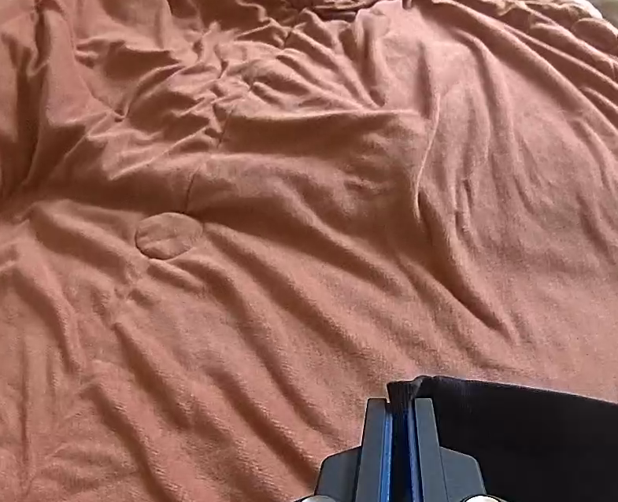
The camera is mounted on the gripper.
how about the spot at column 353, row 87, is it farther than 0.87 metres from the camera
(yes/no)
no

Find the distance between the spot at column 277, row 243 and the spot at column 483, row 349. (in metres)
0.158 metres

Between the spot at column 483, row 349 and the spot at column 353, row 186, which is nearer the lens?
the spot at column 483, row 349

Measure the straight-line distance from the spot at column 246, row 482 to the spot at column 445, row 177. (in metres)
0.245 metres

Does the spot at column 277, row 243 appear deeper in the image than the spot at column 246, row 482? (yes/no)
yes

